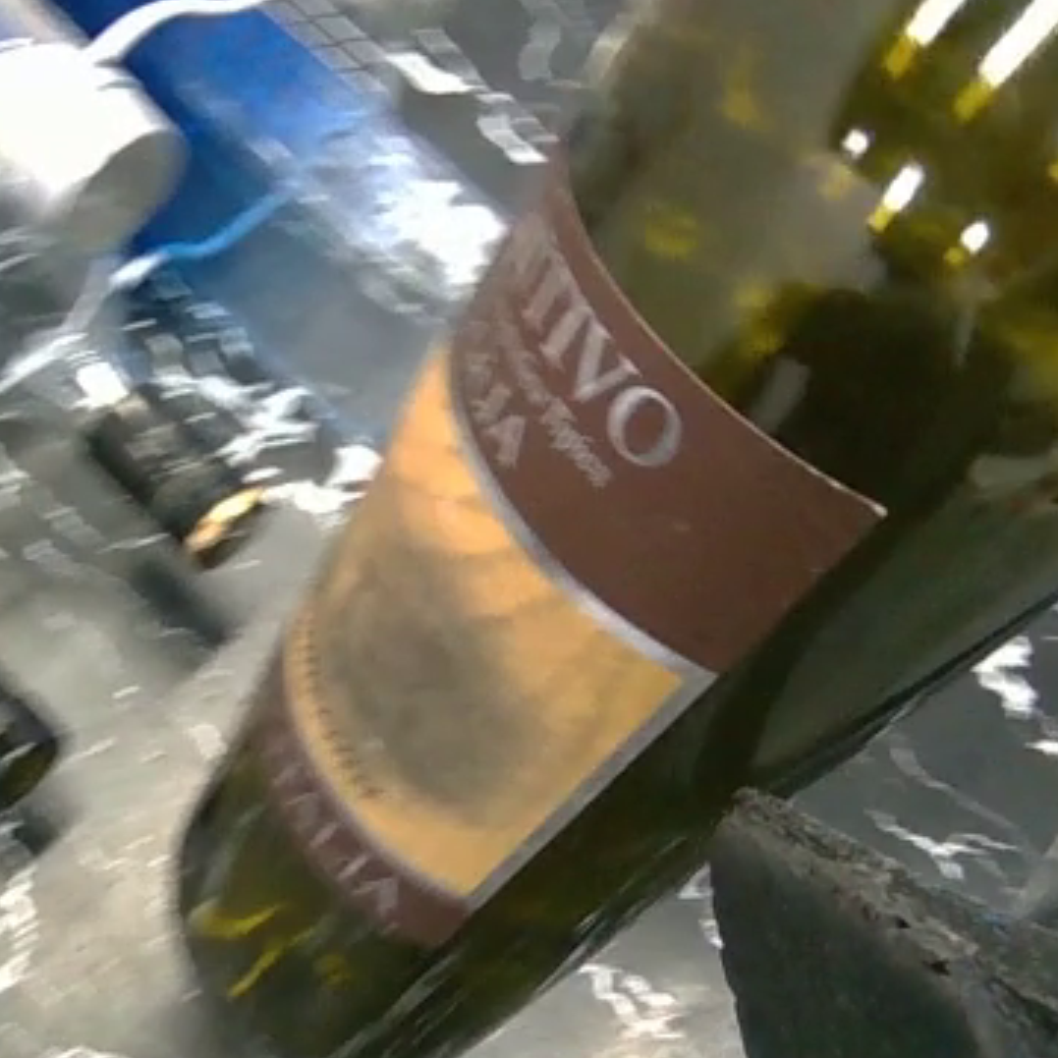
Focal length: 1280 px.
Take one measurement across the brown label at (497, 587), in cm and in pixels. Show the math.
True size ≈ 4.6 cm
Edges: (380, 468), (648, 742)
Size in pixels = √((648 − 380)² + (742 − 468)²) = 383 px
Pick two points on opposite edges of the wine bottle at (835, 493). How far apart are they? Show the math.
True size ≈ 6.5 cm
Edges: (476, 295), (1039, 605)
Size in pixels = √((1039 − 476)² + (605 − 295)²) = 643 px
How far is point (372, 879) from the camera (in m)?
0.178
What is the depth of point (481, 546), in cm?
14.1
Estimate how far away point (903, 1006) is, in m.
0.098
